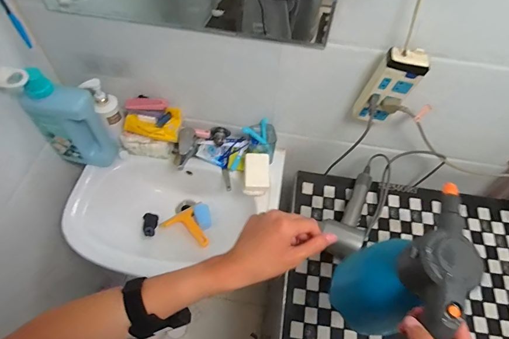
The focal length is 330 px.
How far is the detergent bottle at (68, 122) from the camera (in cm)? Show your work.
Edges: (31, 67), (107, 166)
Physical span ≈ 32.6 cm
Span in pixels = √((107 − 31)² + (166 − 67)²) = 125 px
Distance = focal length × physical span ÷ span in pixels = 330 × 32.6 ÷ 125 = 86.1 cm
